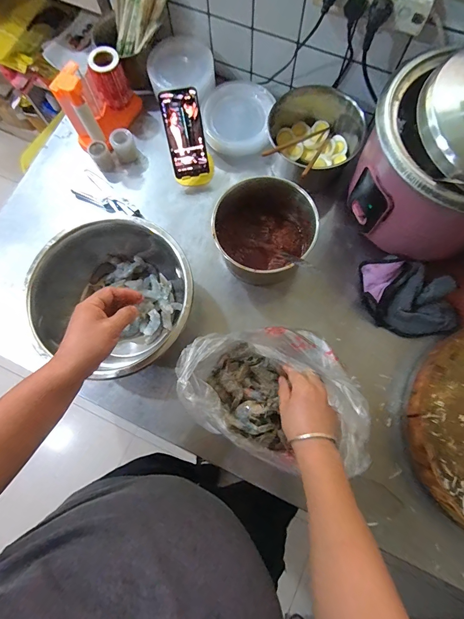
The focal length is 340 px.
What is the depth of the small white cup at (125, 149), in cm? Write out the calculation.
Edge pixels: (117, 128), (130, 164)
Physical span across the view ≈ 8.4 cm
Span in the image = sqrt((130 - 117)^2 + (164 - 128)^2) = 38 px
Distance = focal length * physical span / span in the image = 340 * 8.4 / 38 = 75.2 cm
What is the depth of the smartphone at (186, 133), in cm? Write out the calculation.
Edge pixels: (176, 89), (193, 177)
Physical span across the view ≈ 18.6 cm
Span in the image = sqrt((193 - 176)^2 + (177 - 89)^2) = 90 px
Distance = focal length * physical span / span in the image = 340 * 18.6 / 90 = 70.3 cm
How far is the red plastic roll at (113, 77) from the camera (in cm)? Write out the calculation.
Edge pixels: (97, 47), (120, 109)
Physical span across the view ≈ 14.6 cm
Span in the image = sqrt((120 - 97)^2 + (109 - 47)^2) = 66 px
Distance = focal length * physical span / span in the image = 340 * 14.6 / 66 = 75.2 cm
